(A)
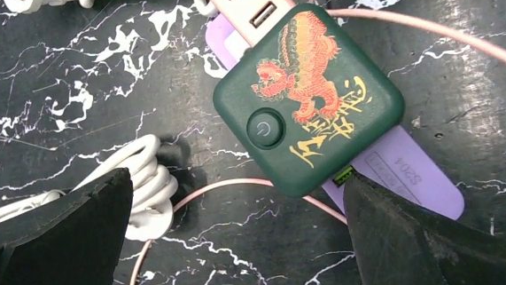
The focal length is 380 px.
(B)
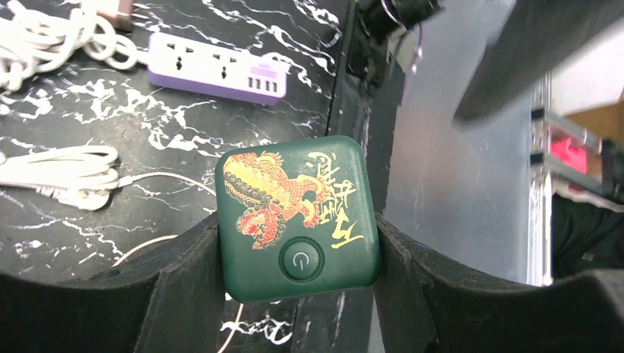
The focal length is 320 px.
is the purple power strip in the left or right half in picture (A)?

right

